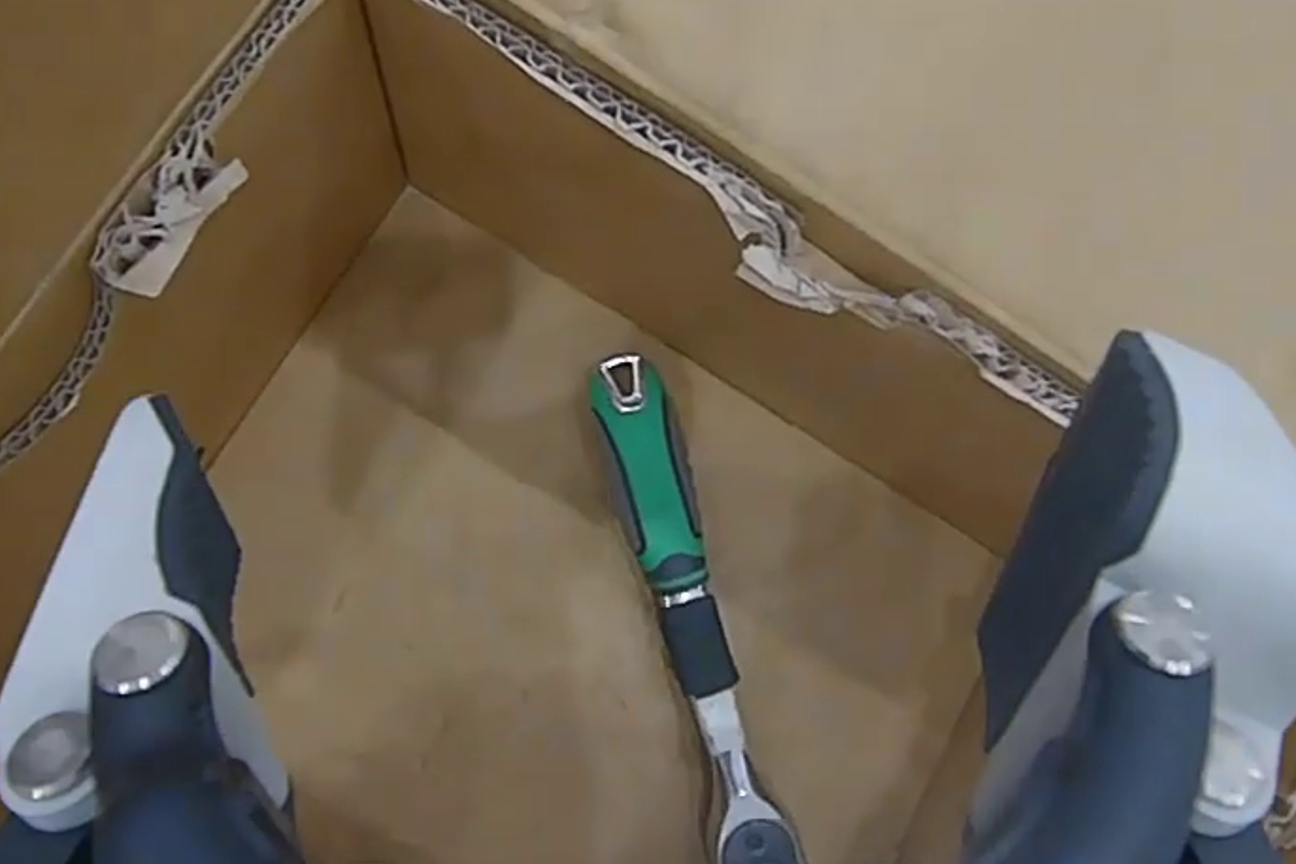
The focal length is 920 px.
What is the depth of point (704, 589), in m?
0.323
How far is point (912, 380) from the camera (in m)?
0.253
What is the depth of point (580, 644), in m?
0.332
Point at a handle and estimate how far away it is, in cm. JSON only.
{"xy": [651, 489], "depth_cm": 32.1}
